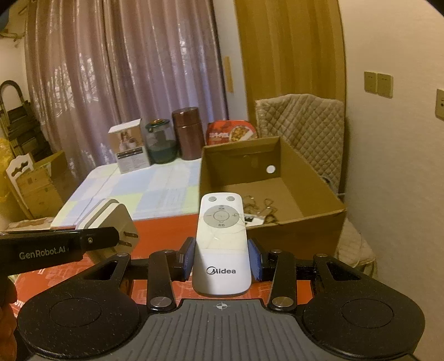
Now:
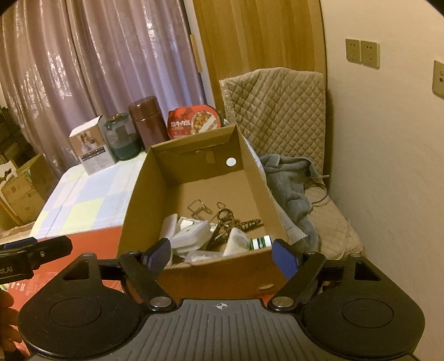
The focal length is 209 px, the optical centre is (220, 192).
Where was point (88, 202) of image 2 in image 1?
[125, 196]
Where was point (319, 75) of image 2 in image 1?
[340, 103]
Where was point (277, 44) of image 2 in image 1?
[306, 73]
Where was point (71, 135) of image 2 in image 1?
[109, 132]
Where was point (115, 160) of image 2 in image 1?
[150, 163]
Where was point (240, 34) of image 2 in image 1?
[276, 61]
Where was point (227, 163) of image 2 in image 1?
[267, 170]
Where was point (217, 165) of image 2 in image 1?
[259, 171]
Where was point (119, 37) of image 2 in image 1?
[152, 50]
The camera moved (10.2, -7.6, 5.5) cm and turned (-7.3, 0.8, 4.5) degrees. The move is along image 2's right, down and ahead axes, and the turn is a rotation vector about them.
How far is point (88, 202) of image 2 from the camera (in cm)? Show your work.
In image 1: (125, 196)
Lens distortion: too large to triangulate
Depth by eye ~ 57.8 cm
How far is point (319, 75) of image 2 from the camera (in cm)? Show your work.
In image 1: (340, 103)
Lens distortion: too large to triangulate
Depth by eye ~ 66.3 cm
